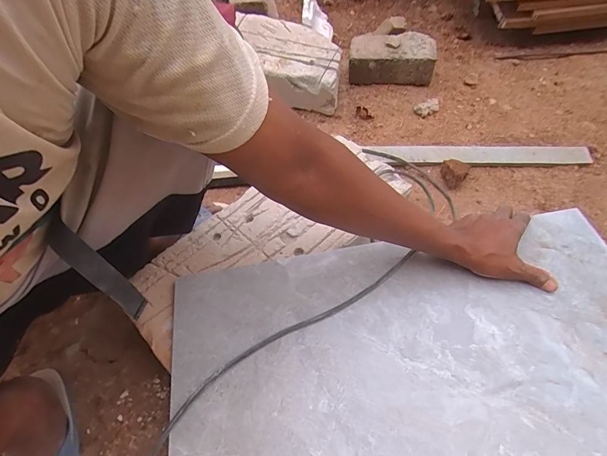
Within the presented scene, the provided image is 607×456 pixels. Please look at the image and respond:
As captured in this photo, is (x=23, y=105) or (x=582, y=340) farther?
(x=582, y=340)

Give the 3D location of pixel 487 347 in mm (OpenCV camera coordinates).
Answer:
(219, 142, 422)

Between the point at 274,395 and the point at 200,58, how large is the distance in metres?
0.347

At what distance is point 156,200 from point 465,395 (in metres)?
0.397

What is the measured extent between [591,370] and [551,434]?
3.65 inches

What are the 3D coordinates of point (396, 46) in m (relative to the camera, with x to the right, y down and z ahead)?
(0.227, -0.442, 0.863)

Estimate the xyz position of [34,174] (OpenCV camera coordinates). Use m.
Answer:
(-0.154, -0.031, 0.203)

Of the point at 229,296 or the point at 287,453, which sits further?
the point at 229,296

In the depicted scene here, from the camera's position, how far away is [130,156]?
32.7 centimetres

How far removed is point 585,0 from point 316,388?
110.8 centimetres

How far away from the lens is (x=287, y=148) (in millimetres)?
303

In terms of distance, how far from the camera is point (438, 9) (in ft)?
3.550

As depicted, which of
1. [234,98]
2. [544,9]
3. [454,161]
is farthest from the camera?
[544,9]

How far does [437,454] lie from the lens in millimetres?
361

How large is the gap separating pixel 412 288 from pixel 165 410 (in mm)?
384

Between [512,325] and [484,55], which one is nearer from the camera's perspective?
[512,325]

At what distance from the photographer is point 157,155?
0.338m

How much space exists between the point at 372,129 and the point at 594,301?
1.827 ft

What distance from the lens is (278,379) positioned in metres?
0.411

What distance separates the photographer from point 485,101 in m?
0.891

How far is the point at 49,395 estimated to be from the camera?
47.5cm

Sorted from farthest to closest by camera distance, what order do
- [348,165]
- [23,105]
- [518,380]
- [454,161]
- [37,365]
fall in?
[454,161] → [37,365] → [518,380] → [348,165] → [23,105]

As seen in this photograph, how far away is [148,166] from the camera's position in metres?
0.343
